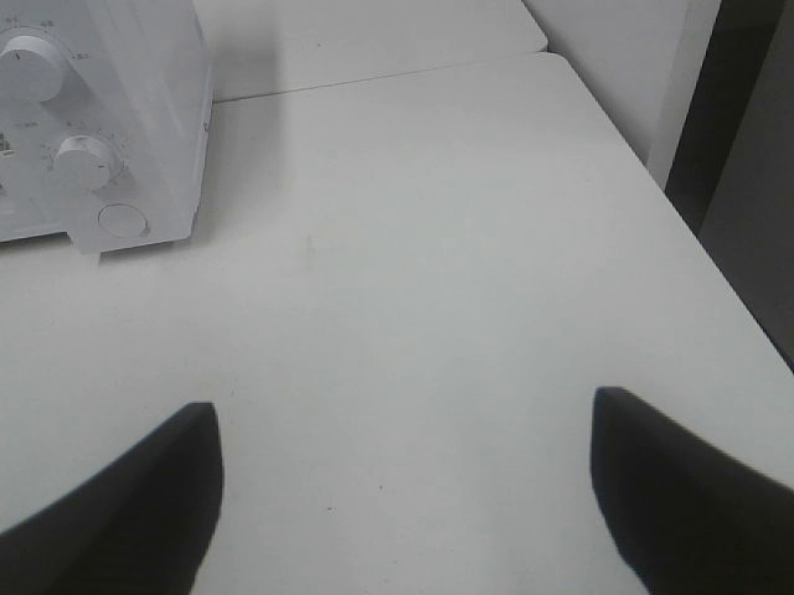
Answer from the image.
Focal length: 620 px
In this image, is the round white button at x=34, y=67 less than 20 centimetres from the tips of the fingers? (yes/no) no
